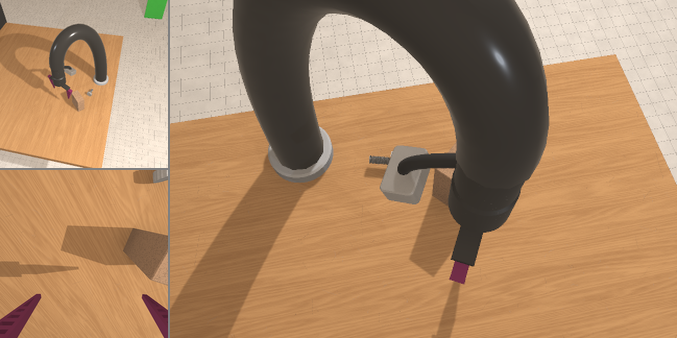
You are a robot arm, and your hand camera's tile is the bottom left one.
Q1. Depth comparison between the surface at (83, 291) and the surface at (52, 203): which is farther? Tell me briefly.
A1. It's the surface at (83, 291).

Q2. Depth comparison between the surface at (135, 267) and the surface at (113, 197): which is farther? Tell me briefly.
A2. It's the surface at (135, 267).

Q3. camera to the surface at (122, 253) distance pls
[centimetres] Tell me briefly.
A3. Close to 17 cm.

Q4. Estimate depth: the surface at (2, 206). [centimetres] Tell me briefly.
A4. Close to 17 cm.

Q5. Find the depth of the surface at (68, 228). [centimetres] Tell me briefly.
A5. About 17 cm.

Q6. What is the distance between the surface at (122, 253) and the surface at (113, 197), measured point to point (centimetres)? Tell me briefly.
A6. approx 8 cm

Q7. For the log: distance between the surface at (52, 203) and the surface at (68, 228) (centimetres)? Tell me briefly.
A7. Roughly 4 cm.

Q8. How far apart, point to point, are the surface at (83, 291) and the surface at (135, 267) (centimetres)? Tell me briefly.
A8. About 10 cm apart.

